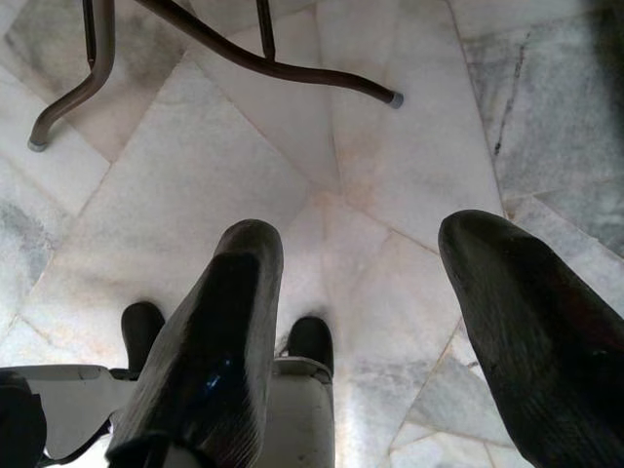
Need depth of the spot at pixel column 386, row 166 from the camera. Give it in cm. 65.3
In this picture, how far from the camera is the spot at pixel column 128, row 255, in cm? 65.8
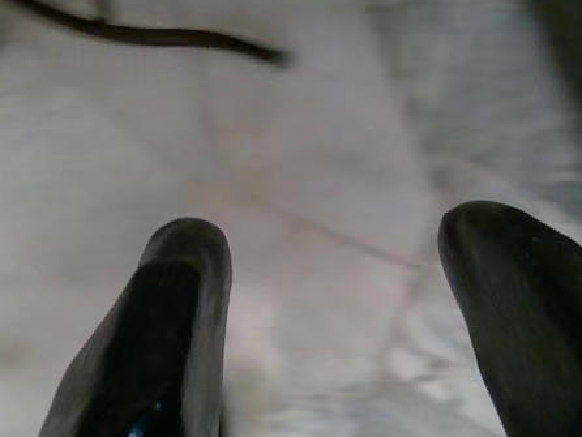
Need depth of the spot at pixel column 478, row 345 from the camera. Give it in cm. 8.9
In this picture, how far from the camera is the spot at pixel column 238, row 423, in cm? 63.2
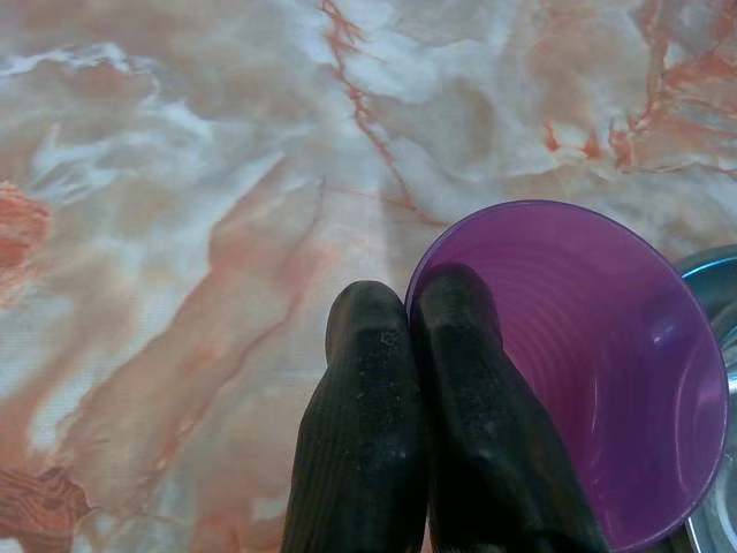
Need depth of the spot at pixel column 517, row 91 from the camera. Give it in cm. 26.6
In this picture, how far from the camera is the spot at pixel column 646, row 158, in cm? 25.2
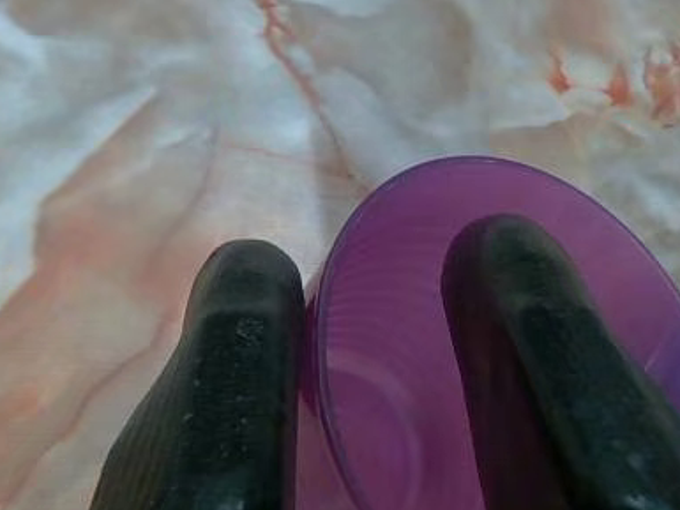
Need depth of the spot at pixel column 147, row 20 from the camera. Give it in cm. 23.6
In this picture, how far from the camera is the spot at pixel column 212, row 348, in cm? 7.2
